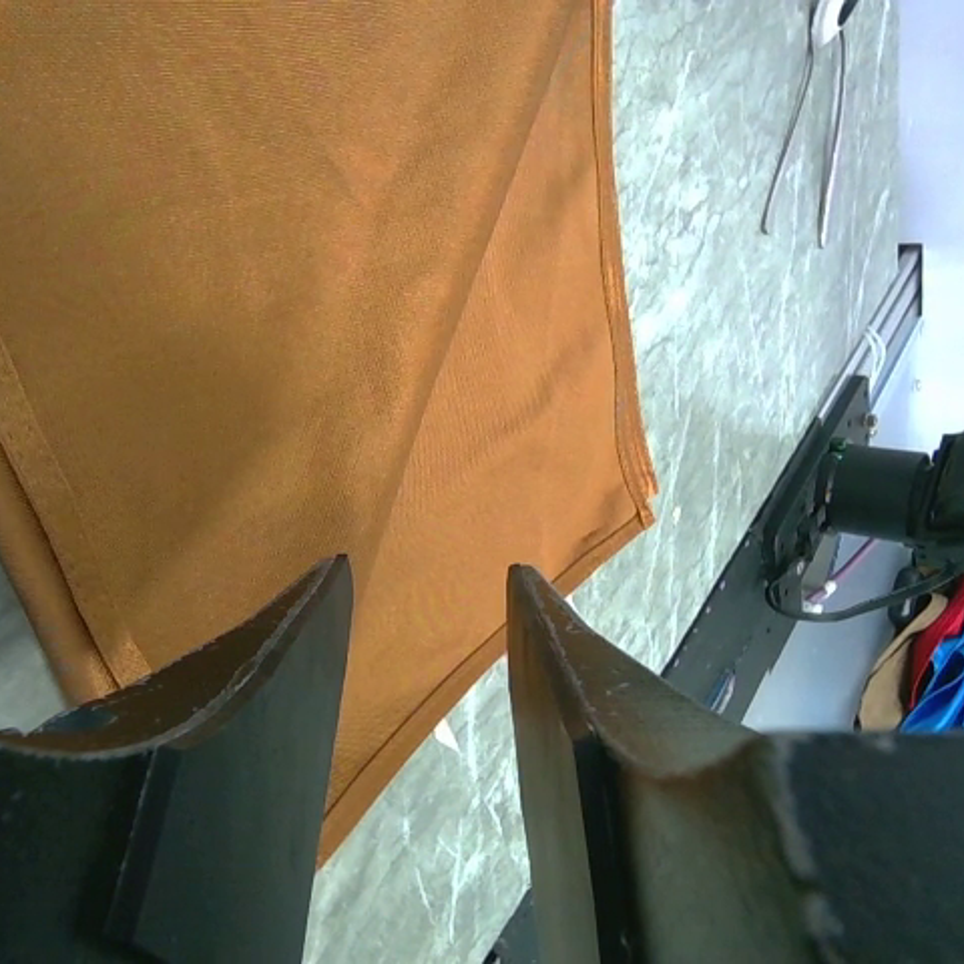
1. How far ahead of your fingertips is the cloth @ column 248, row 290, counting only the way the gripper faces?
That'd be 2.8 in.
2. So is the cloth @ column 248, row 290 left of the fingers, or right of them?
Left!
